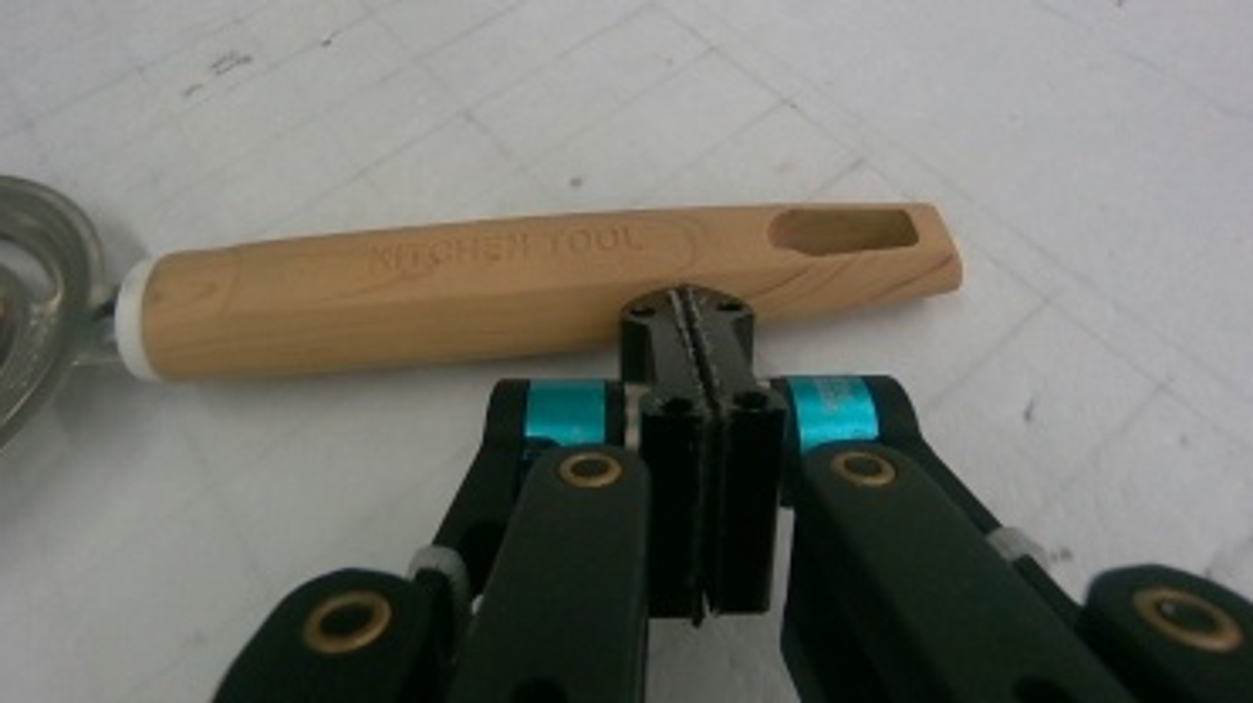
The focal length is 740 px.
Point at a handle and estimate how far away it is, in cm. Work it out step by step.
Location: (531, 288)
Edge pixels: (115, 321), (956, 251)
Apparent size = sqrt((956 - 115)^2 + (321 - 251)^2) = 844 px
Real size ≈ 12.7 cm
Distance = focal length * real size / apparent size = 740 * 12.7 / 844 = 11.1 cm
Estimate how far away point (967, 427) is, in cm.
10.8
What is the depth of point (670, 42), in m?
0.15
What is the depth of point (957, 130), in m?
0.14
